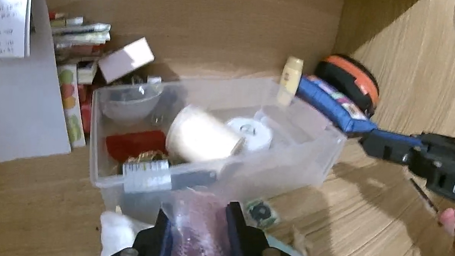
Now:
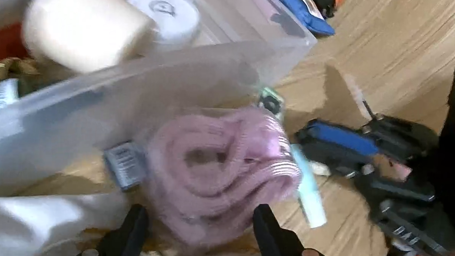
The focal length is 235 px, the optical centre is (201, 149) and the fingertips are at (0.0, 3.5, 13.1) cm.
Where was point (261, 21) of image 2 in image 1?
[314, 129]
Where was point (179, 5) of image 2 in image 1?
[258, 127]
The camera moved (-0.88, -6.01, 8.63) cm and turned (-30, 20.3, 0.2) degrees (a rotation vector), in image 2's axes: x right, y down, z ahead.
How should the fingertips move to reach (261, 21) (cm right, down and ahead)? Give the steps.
Same point in image 1: (314, 129)
Lens distortion: too large to triangulate
Depth by eye ≈ 17.8 cm
Right of the camera ≈ 5.3 cm
Down from the camera ≈ -11.2 cm
Offset = (right, down, depth) - fingertips = (5.3, -11.2, 17.8) - (0.0, 3.5, 13.1) = (5.3, -14.7, 4.7) cm
Between the fingers? no
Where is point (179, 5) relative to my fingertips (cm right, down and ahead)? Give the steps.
Same point in image 1: (258, 127)
Lens distortion: too large to triangulate
Depth by eye ≈ 17.5 cm
Right of the camera ≈ -1.9 cm
Down from the camera ≈ -12.5 cm
Offset = (right, down, depth) - fingertips = (-1.9, -12.5, 17.5) - (0.0, 3.5, 13.1) = (-1.9, -16.0, 4.4) cm
Between the fingers? no
